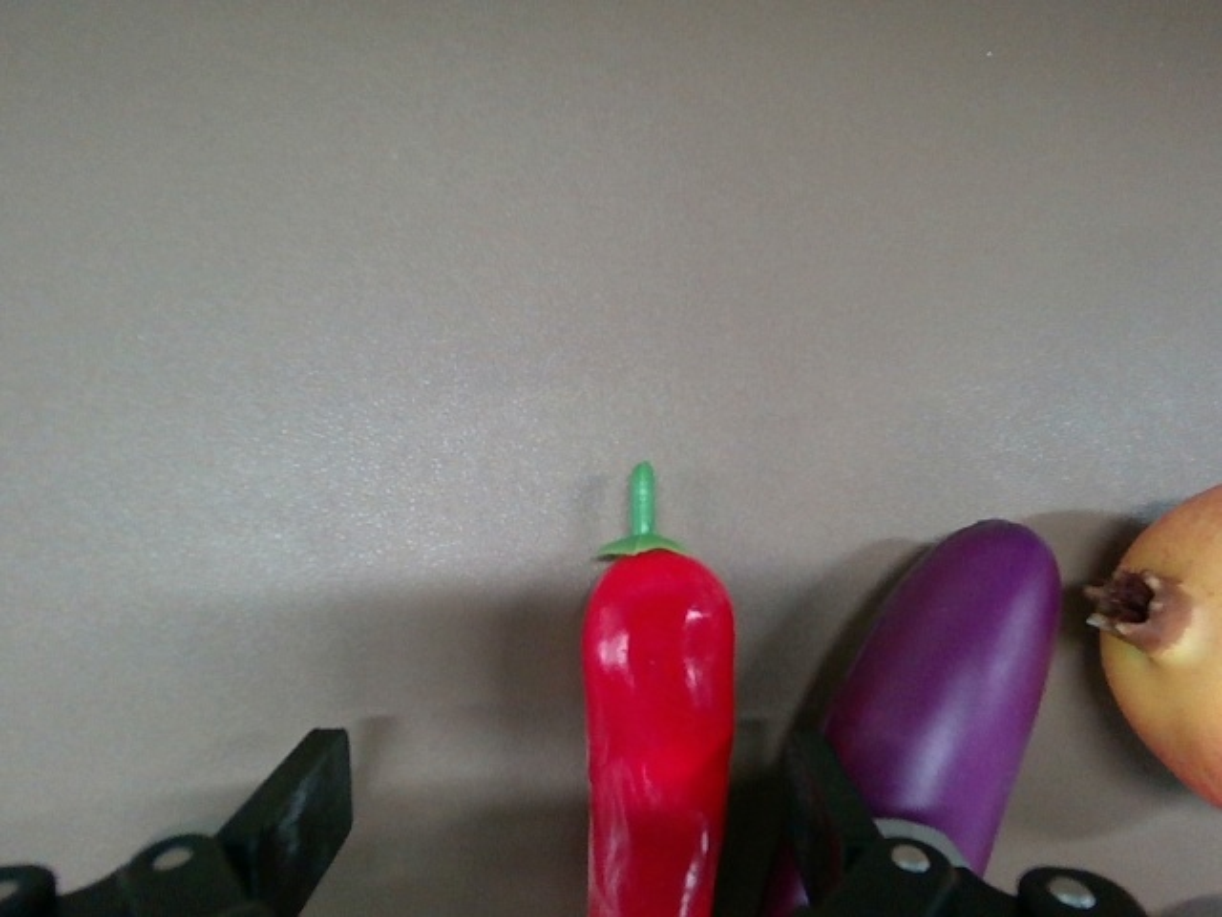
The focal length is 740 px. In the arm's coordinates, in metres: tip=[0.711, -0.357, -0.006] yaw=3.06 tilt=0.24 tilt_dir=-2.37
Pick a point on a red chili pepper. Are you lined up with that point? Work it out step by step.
Red chili pepper: at (659, 726)
Going straight down, the gripper lands at: (570, 746)
Error right in the picture ≈ 0.015 m
Error up in the picture ≈ 0.010 m
Picture right, in the arm's axes = (cos(yaw), sin(yaw)) = (cos(3.06), sin(3.06)) = (-0.997, 0.082)
Picture up, in the arm's axes = (-sin(yaw), cos(yaw)) = (-0.082, -0.997)
Move = error right × picture right + error up × picture up = 0.015 × (-0.997, 0.082) + 0.010 × (-0.082, -0.997) = (-0.016, -0.009) m
New position = tip + move = (0.711, -0.357) + (-0.016, -0.009) = (0.695, -0.366) m
Length of the move = √((-0.016)² + (-0.009)²) = 0.018 m
Lined up (within 0.02 m)? 0.018 < 0.02, so yes
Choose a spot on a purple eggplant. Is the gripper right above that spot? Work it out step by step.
Purple eggplant: at (948, 696)
Going straight down, the gripper lands at: (570, 746)
Error right in the picture ≈ 0.072 m
Error up in the picture ≈ 0.014 m
Picture right, in the arm's axes = (cos(yaw), sin(yaw)) = (cos(3.06), sin(3.06)) = (-0.997, 0.082)
Picture up, in the arm's axes = (-sin(yaw), cos(yaw)) = (-0.082, -0.997)
Move = error right × picture right + error up × picture up = 0.072 × (-0.997, 0.082) + 0.014 × (-0.082, -0.997) = (-0.073, -0.008) m
New position = tip + move = (0.711, -0.357) + (-0.073, -0.008) = (0.638, -0.365) m
Length of the move = √((-0.073)² + (-0.008)²) = 0.073 m
Lined up (within 0.02 m)? 0.073 ≥ 0.02, so no
